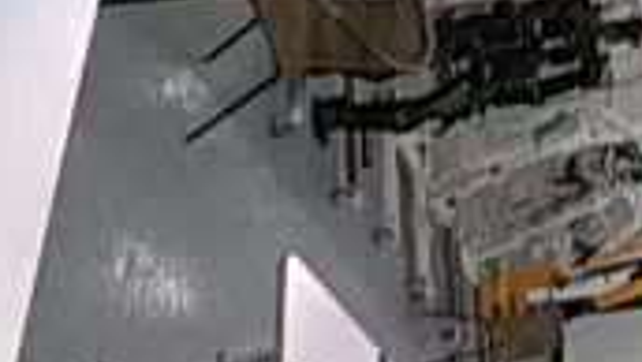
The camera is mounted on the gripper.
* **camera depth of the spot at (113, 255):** 1.99 meters.
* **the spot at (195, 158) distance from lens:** 2.48 meters.
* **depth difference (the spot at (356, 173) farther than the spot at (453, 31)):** 0.53 meters.
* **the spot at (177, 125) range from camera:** 2.43 meters.
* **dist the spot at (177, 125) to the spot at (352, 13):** 0.61 meters.
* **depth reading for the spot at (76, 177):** 1.91 meters.
